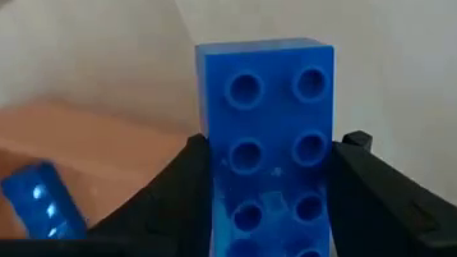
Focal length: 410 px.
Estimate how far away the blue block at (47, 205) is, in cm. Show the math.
Actual size ≈ 3.8 cm
Edge pixels: (21, 220), (68, 194)
Size in pixels = √((68 - 21)² + (220 - 194)²) = 54 px
Distance = focal length · actual size / size in pixels = 410 · 3.8 / 54 = 28.9 cm
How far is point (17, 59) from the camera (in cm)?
27.9
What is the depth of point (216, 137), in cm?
9.6
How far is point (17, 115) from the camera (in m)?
0.24
